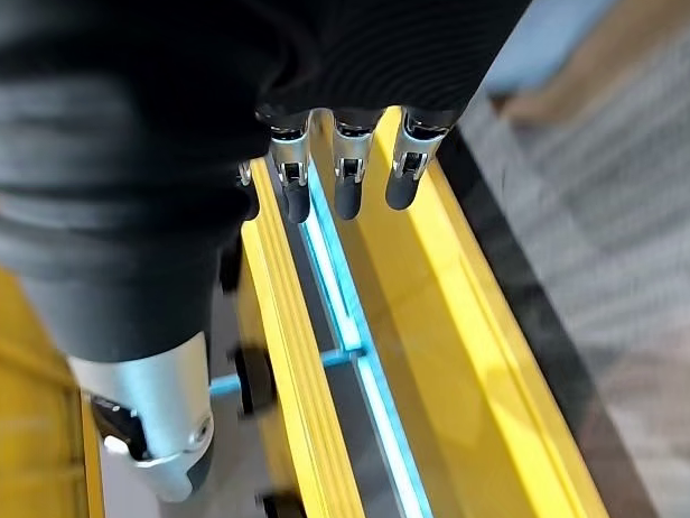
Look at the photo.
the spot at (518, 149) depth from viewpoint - 68.1 centimeters
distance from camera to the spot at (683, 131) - 47.2 centimeters
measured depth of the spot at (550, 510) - 50.7 centimeters
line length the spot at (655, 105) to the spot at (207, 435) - 65.3 centimeters
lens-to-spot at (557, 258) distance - 63.9 centimeters
